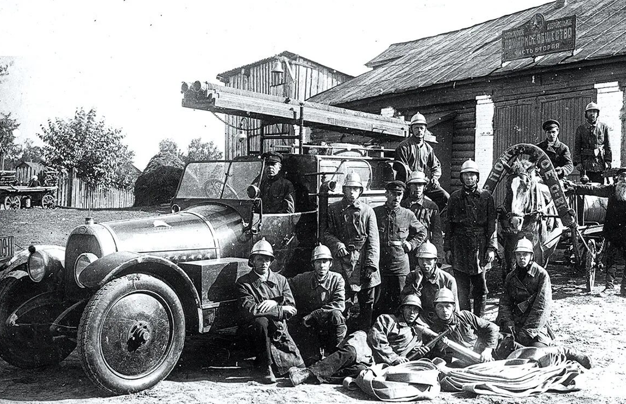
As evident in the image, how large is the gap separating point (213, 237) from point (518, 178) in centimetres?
422

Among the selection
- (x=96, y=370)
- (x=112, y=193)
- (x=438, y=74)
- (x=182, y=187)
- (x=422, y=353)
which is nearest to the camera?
(x=96, y=370)

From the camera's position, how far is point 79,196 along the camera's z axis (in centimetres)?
2497

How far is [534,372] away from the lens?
17.1 ft

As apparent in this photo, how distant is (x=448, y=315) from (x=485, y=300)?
1925mm

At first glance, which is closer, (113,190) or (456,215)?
(456,215)

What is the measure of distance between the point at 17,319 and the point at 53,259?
2.07 ft

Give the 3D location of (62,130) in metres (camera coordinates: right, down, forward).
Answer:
(-10.06, -2.88, 24.45)

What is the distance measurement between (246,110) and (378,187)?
204 cm

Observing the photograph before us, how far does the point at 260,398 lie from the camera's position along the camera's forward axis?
4951mm

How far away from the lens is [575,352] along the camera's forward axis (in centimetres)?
575

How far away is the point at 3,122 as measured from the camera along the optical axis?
6594 millimetres

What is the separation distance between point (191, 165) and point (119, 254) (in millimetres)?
2267

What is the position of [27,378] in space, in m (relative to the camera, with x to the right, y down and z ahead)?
(-2.60, 1.61, 5.52)

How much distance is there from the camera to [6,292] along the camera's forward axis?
18.8ft

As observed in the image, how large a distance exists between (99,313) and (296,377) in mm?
1757

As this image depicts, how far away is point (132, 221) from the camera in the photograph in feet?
19.6

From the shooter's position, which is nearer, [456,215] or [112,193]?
[456,215]

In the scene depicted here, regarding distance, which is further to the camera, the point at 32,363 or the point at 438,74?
the point at 438,74

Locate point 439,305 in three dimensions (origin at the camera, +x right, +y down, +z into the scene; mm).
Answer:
(1232, 1002, 5782)

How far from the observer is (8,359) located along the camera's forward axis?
5.68 metres

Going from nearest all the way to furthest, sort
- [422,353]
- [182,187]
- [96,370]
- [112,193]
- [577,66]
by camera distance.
[96,370] → [422,353] → [182,187] → [577,66] → [112,193]

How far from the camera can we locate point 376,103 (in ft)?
56.8
